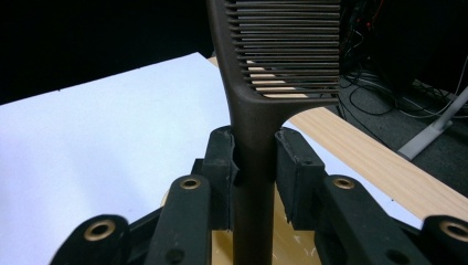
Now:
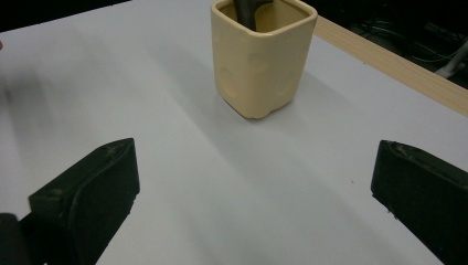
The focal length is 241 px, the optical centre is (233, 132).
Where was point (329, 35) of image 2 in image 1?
[336, 139]
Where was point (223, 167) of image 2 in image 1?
out of view
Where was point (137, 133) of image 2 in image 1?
out of view
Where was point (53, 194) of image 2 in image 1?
on the gripper
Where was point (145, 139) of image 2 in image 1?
out of view
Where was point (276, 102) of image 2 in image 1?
out of view
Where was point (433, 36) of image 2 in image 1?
[417, 91]
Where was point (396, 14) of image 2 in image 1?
[382, 70]
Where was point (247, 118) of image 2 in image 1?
out of view
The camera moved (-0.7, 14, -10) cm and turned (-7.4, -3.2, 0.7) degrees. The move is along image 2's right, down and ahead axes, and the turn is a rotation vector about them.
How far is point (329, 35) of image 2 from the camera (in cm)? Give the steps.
Match in image 1: (336, 139)
Lens distortion: small
With the camera's turn undone = (336, 139) rotated by (7.4, 3.2, -0.7) degrees = (353, 106)
Shift in y = 106 - 35 = 71 px
Pixels from centre = 106 - 132 = -26 px
Depth = (focal length * move down - pixels from centre * move ahead) / shift = (241 * 14 - (-26) * (-10)) / 71 = (3374 - 260) / 71 = 3114 / 71 = 43.9 cm
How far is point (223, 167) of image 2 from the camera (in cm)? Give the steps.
Match in image 1: out of view, so can't triangulate
Estimated depth ≈ 24.3 cm
